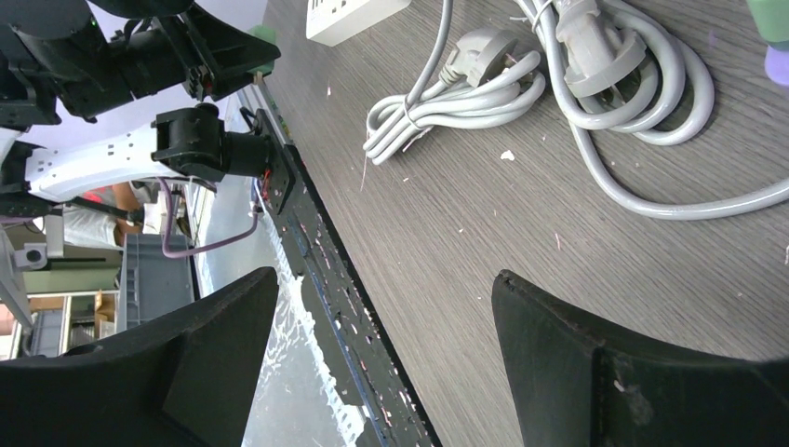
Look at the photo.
> If the white power strip were picked up and set down at the plug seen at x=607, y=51, which way would it have moved across the image: left or right?
A. right B. left
A
> hey, quick one: if someone slid the plug over to the white power strip, would it be getting closer to the camera or farther from it?
A. farther B. closer
A
